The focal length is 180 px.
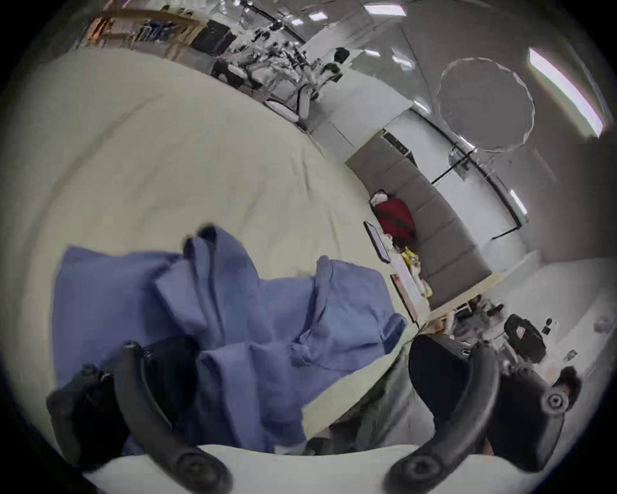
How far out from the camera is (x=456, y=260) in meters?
0.68

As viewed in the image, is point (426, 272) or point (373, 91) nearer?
point (426, 272)

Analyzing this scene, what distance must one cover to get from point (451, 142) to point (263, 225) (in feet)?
25.52

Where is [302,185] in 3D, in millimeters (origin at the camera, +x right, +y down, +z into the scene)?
(-15, -150, 425)

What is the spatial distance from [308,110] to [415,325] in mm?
2705

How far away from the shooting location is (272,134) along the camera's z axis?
51.0 centimetres

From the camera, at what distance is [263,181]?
12.05 inches

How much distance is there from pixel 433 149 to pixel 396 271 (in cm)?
715.3

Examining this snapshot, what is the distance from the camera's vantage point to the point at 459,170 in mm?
4753

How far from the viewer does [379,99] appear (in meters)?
2.16

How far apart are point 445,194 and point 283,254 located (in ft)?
22.16

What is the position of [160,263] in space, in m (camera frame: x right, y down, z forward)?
(-0.118, 0.013, 0.114)

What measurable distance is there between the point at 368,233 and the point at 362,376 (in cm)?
47.0

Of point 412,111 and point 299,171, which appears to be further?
point 412,111

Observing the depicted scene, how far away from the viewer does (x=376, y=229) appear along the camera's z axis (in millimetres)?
684

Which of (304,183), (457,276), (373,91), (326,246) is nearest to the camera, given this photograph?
(326,246)

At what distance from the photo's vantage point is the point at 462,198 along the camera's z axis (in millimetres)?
4566

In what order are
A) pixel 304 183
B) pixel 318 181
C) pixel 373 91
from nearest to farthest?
1. pixel 304 183
2. pixel 318 181
3. pixel 373 91

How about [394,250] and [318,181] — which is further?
[394,250]

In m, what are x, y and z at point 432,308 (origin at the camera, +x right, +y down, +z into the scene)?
(0.599, 0.297, 0.723)

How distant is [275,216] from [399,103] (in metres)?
3.11

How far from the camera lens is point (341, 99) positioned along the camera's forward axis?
2564 mm

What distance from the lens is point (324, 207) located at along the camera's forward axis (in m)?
0.44
